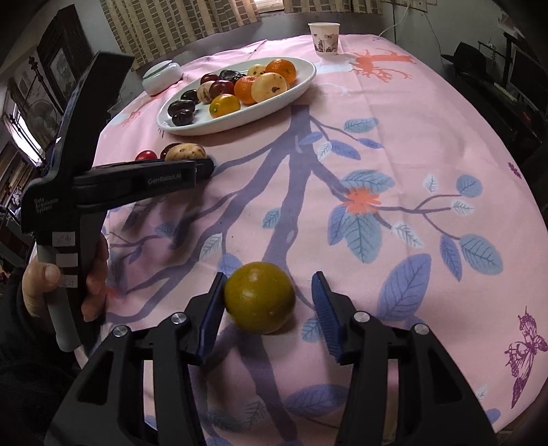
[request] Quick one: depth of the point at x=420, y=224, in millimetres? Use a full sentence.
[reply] Measured from the camera, the point at x=420, y=224 is 118 millimetres away.
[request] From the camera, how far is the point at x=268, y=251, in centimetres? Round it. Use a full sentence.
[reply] In this image, the depth of the point at x=268, y=251 is roughly 14 centimetres.
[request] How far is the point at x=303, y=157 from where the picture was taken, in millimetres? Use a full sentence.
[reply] The point at x=303, y=157 has a depth from the camera of 184 millimetres.
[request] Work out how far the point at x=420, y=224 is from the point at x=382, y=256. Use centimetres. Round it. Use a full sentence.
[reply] The vector from the point at x=420, y=224 to the point at x=382, y=256 has a length of 4 centimetres.
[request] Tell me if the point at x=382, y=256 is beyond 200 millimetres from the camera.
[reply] no
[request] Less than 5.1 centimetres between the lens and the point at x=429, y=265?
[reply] no
